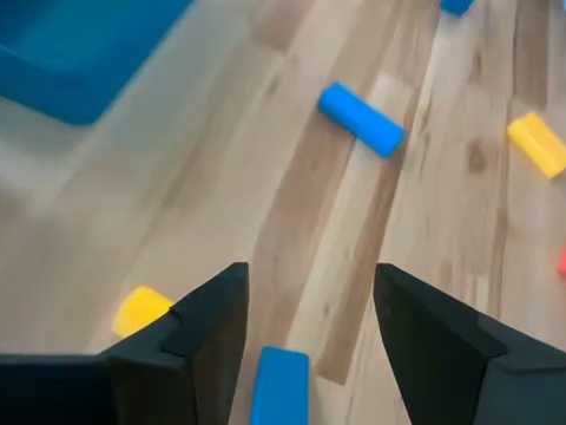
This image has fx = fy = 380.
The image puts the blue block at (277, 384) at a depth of 8.5 inches.
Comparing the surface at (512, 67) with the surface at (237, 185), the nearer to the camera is the surface at (237, 185).
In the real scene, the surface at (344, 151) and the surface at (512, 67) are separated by 9.5 inches, point to point.
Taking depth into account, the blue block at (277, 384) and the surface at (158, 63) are 10.4 inches apart.
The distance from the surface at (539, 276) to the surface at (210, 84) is 12.1 inches.
